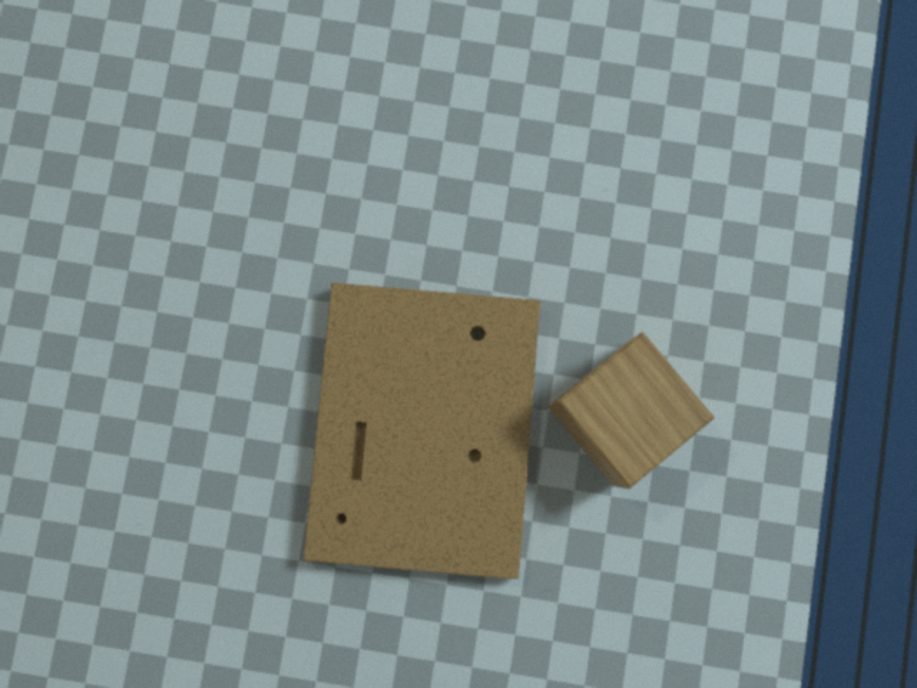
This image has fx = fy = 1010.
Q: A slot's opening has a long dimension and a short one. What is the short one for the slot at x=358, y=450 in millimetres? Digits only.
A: 4
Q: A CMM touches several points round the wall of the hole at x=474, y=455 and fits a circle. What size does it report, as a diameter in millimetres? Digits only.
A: 5
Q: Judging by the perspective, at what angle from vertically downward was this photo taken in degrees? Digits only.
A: 6
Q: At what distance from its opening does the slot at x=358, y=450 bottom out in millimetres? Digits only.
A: 6
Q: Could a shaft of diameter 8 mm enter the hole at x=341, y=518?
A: No.
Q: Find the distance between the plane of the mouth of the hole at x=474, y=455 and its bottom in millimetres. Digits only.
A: 6
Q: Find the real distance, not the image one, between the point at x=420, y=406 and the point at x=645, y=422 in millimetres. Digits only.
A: 83
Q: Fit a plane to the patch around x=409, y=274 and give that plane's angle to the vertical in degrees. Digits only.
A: 90
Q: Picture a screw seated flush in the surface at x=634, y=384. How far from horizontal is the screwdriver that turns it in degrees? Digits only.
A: 90
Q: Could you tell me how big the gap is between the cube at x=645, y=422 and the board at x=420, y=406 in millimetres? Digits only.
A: 6
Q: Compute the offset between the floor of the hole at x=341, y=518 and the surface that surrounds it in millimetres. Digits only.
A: 8
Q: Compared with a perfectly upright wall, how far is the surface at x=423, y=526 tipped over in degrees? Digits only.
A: 90
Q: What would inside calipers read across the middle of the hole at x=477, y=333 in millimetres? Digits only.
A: 6
